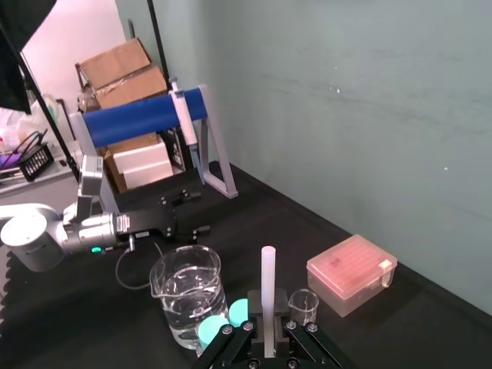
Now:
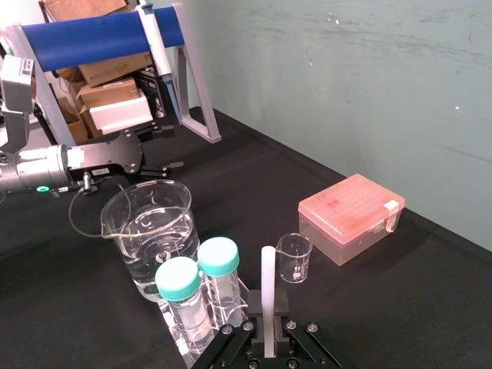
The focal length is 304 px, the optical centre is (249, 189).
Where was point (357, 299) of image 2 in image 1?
[357, 347]
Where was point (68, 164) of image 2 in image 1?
[117, 229]
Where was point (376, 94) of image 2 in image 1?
[375, 153]
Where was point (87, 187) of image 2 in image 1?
[132, 249]
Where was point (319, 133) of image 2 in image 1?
[326, 183]
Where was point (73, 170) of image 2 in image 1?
[121, 234]
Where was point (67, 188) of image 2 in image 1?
[112, 247]
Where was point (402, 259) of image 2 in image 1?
[397, 311]
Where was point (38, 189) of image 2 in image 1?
[92, 250]
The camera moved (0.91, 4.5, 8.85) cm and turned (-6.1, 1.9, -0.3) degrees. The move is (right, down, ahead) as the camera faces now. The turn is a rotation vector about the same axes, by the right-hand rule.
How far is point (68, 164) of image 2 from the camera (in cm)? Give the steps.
Same point in image 1: (117, 229)
Lens distortion: small
With the camera's turn undone = (117, 229) rotated by (6.1, -1.9, 0.3) degrees = (106, 196)
Disparity in x = 106 - 68 = 38 px
Pixels from centre = 106 - 249 = -143 px
Depth = (focal length * move right - pixels from centre * move ahead) / disparity = (304 * 0.91 - (-143) * 8.85) / 38 = (276.64 - (-1265.55)) / 38 = 1542.19 / 38 = 40.6 cm
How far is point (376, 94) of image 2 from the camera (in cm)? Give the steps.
Same point in image 1: (375, 153)
Lens distortion: small
With the camera's turn undone = (375, 153) rotated by (6.1, -1.9, 0.3) degrees = (366, 121)
Disparity in y = 121 - 94 = 27 px
Pixels from centre = 121 - 189 = -68 px
Depth = (focal length * move down - pixels from centre * move ahead) / disparity = (304 * 4.5 - (-68) * 8.85) / 27 = (1368 - (-601.8)) / 27 = 1969.8 / 27 = 73.0 cm
